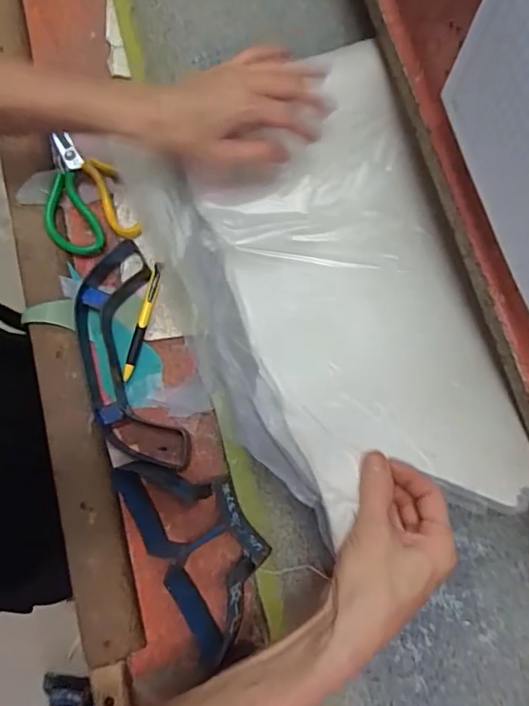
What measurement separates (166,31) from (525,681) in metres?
0.749

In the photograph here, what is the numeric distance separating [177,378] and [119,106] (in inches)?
10.09

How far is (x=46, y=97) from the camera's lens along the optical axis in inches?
16.82

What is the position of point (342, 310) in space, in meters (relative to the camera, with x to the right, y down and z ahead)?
(0.074, -0.040, 0.506)

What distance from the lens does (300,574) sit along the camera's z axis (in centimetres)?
49.0

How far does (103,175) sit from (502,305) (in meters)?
0.435

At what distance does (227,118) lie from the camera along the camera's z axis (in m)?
0.434

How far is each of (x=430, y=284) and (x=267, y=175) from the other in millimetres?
194

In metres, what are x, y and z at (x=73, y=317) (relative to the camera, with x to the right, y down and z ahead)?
(-0.200, -0.038, 0.562)

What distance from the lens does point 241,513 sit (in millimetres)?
495

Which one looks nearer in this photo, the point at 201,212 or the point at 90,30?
the point at 201,212

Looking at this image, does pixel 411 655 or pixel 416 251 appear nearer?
pixel 411 655

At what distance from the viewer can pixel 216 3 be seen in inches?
24.24

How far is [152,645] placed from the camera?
1.667 feet

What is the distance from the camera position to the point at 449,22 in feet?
1.320

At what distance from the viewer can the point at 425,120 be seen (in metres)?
0.461

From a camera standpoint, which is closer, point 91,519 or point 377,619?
point 377,619

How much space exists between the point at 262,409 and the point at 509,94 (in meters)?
0.284

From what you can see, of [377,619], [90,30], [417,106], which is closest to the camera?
[377,619]

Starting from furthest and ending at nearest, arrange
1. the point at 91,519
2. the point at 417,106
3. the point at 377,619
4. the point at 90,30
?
the point at 90,30 > the point at 91,519 > the point at 417,106 > the point at 377,619

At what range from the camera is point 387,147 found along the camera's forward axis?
1.777ft

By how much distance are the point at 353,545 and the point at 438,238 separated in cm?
32.1

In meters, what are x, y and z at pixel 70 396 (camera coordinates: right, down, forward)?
(-0.195, 0.044, 0.538)
